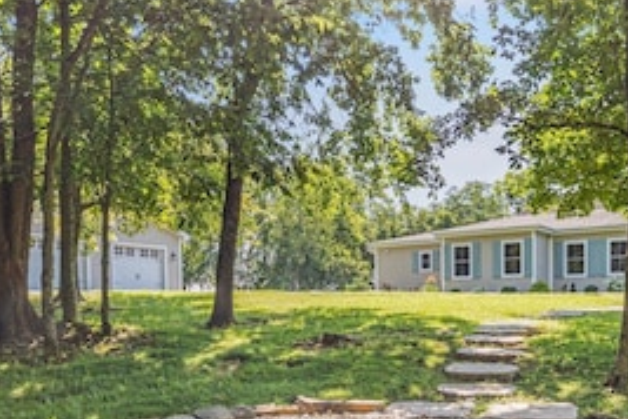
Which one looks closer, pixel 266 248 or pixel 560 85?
pixel 560 85

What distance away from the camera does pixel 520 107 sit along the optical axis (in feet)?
22.3

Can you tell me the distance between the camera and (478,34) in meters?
10.3

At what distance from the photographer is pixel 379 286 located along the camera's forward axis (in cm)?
2905

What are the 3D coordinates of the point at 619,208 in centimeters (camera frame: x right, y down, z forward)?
(531, -1, 1152)

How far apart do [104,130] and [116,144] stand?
23cm

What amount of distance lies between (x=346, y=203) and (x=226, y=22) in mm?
6252

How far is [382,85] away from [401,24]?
1.17 m

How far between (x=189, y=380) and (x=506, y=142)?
160 inches

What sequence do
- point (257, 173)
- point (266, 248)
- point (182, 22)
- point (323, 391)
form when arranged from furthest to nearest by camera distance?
point (266, 248) → point (257, 173) → point (182, 22) → point (323, 391)

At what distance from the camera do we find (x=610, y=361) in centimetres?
708

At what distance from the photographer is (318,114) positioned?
416 inches

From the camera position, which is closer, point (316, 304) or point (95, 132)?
point (95, 132)

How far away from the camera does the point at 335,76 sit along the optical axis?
10.4 meters

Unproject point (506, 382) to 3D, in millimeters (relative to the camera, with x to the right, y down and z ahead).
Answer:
(1977, 1765, 6686)

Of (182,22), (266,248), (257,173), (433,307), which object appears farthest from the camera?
(266,248)

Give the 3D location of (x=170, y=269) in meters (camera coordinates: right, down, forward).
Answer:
(-5.21, 2.37, 26.36)

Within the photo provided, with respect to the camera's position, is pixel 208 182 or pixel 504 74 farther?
pixel 208 182

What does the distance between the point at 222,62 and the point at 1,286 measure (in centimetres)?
374

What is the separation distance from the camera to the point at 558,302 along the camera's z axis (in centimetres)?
1311

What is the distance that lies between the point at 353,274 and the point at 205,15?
2771 cm

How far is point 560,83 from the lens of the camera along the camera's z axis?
286 inches

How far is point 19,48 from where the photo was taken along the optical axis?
796 cm
